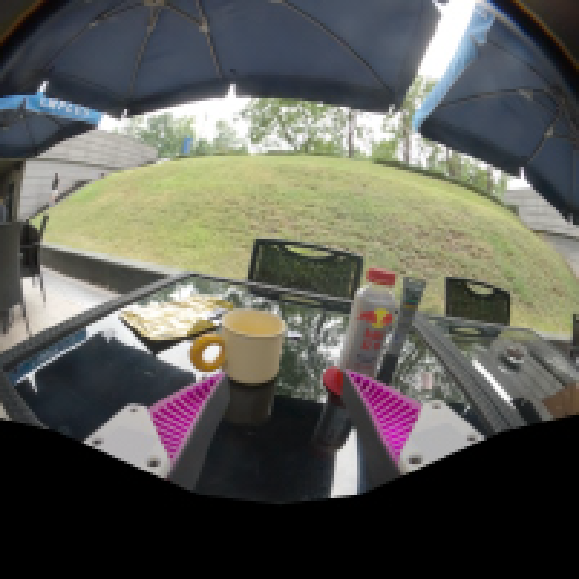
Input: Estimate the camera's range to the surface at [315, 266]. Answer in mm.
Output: It's roughly 1065 millimetres from the lens.
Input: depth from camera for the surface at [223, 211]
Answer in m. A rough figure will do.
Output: It's roughly 3.77 metres from the lens.
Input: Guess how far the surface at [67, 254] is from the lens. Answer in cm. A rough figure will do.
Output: 226 centimetres or so.
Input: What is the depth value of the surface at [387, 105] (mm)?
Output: Roughly 1348 millimetres from the viewpoint.
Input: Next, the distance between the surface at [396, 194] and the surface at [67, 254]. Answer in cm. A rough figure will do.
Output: Around 556 centimetres, point to point.
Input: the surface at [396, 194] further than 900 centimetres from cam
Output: nope
